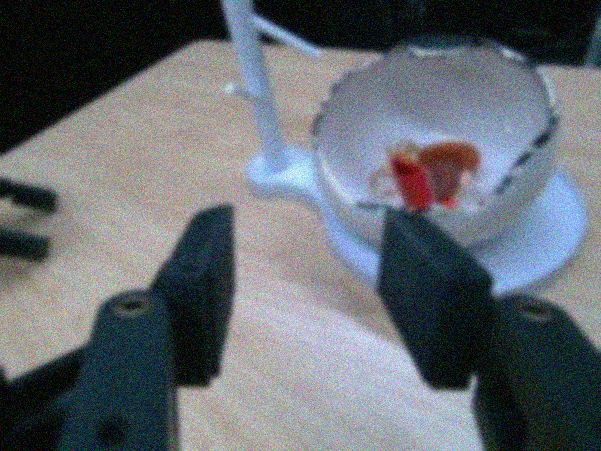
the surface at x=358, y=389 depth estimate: 22.2 cm
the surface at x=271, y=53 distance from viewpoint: 59.9 cm
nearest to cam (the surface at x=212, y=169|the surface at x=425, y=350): The surface at x=425, y=350
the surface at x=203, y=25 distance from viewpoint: 107.0 cm
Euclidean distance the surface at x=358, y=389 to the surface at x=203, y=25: 109.1 cm
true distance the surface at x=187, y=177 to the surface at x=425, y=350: 35.6 cm
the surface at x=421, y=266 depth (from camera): 8.4 cm
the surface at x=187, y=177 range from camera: 40.3 cm
